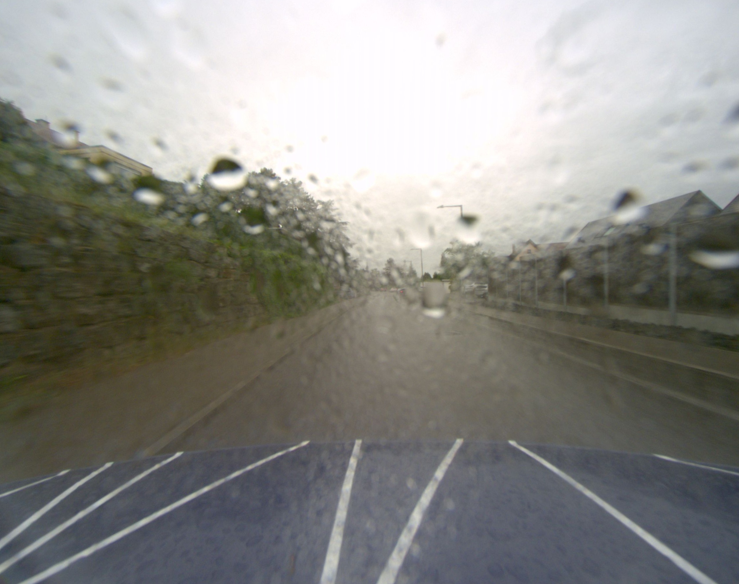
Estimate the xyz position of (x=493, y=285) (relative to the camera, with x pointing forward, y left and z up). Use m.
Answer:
(24.07, -9.72, 0.49)

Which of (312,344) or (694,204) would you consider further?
(694,204)

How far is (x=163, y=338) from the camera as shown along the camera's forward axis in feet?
20.3

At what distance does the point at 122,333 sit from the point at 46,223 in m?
2.17

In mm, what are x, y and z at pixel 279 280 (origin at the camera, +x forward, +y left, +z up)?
(14912, 4598, 559)

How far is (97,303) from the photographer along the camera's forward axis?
5441 millimetres

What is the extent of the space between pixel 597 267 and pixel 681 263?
314 cm

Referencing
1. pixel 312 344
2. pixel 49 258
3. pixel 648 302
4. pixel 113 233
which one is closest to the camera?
pixel 49 258

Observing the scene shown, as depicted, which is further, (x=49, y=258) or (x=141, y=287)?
(x=141, y=287)

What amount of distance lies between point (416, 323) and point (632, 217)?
117 feet

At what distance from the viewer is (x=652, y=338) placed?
313 inches

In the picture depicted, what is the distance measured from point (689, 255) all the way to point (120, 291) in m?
13.7

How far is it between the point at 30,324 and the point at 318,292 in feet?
62.2

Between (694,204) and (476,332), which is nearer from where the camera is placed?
(476,332)

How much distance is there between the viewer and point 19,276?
4129 mm

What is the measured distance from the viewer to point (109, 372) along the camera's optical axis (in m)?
4.92

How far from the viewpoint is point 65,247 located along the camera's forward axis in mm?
4926

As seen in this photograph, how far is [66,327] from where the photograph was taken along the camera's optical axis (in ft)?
15.0

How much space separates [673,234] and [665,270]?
3.39ft

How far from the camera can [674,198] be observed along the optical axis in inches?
1184

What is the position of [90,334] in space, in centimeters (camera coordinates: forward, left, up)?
(496, 481, -72)

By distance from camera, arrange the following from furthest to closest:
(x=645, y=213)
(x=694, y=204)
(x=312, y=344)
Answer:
(x=645, y=213)
(x=694, y=204)
(x=312, y=344)

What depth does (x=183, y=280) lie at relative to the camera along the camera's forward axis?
23.1 feet
